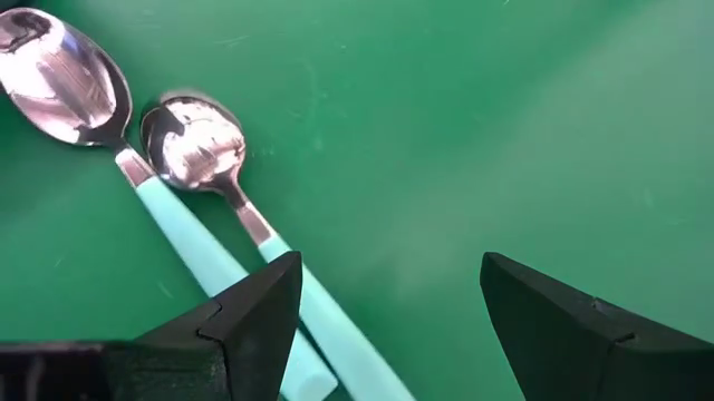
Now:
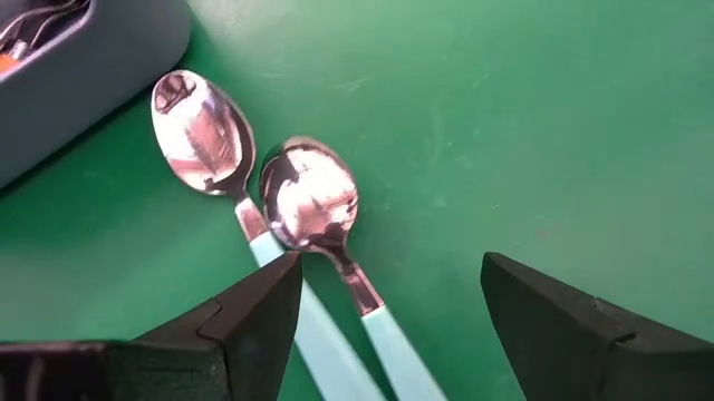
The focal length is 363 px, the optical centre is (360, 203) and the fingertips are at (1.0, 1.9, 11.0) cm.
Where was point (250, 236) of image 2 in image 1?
[135, 182]
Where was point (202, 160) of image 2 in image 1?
[68, 103]
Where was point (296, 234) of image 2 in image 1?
[185, 178]
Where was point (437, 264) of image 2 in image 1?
[320, 198]
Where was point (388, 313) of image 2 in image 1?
[283, 241]
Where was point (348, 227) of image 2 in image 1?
[237, 170]
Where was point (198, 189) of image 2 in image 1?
[67, 142]
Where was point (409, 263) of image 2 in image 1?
[297, 199]
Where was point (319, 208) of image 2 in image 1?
[206, 155]
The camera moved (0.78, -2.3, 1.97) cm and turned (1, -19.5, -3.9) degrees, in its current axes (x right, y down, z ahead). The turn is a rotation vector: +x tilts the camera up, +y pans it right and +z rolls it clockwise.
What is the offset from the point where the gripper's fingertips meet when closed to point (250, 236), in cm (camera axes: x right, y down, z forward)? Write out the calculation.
Same point in image 1: (135, 182)
Lens distortion: small
Without the rotation = (135, 182) rotated by (-1, 19.5, 3.9) degrees = (282, 181)
Disparity in y = 181 - 236 = -55 px
Pixels from centre = 181 - 203 = -22 px
Depth = (focal length * move down - pixels from centre * move ahead) / disparity = (363 * (-2.3) - (-22) * 1.97) / (-55) = (-834.9 - (-43.34)) / (-55) = -791.56 / (-55) = 14.4 cm
Right of the camera = (x - centre x) * depth / focal length = (250 - 360) * 14.4 / 363 = -4.4 cm
Down from the camera = (y - centre y) * depth / focal length = (236 - 203) * 14.4 / 363 = 1.3 cm
Offset = (right, down, depth) - fingertips = (-4.4, 1.3, 14.4) - (1.0, 1.9, 11.0) = (-5.4, -0.6, 3.4) cm
If I closed now, would that point be between the fingertips? no
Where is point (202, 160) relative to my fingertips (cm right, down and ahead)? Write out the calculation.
Same point in image 1: (68, 103)
Lens distortion: small
Without the rotation = (68, 103) rotated by (-1, 19.5, 3.9) degrees = (239, 114)
Disparity in y = 114 - 160 = -46 px
Pixels from centre = 114 - 203 = -89 px
Depth = (focal length * move down - pixels from centre * move ahead) / disparity = (363 * (-2.3) - (-89) * 1.97) / (-46) = (-834.9 - (-175.33)) / (-46) = -659.57 / (-46) = 14.3 cm
Right of the camera = (x - centre x) * depth / focal length = (202 - 360) * 14.3 / 363 = -6.2 cm
Down from the camera = (y - centre y) * depth / focal length = (160 - 203) * 14.3 / 363 = -1.7 cm
Offset = (right, down, depth) - fingertips = (-6.2, -1.7, 14.3) - (1.0, 1.9, 11.0) = (-7.2, -3.6, 3.3) cm
If I closed now, would that point be between the fingertips? no
